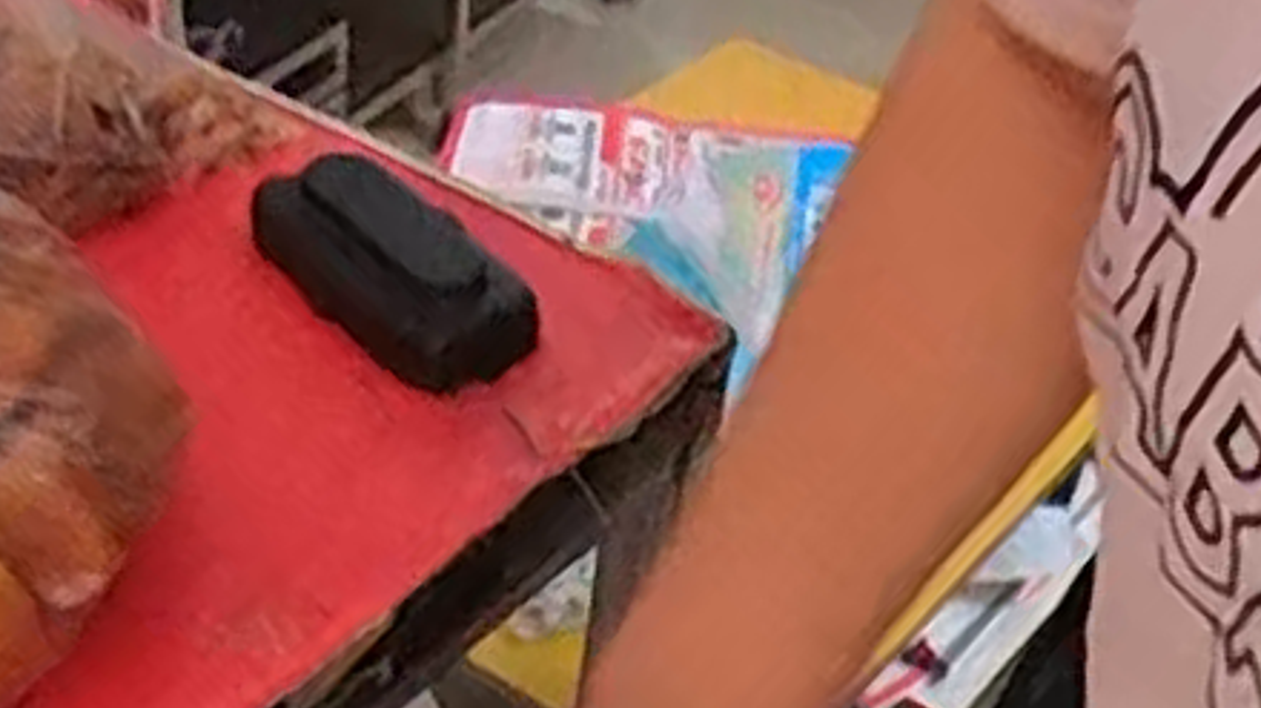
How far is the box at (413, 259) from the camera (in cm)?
52.7
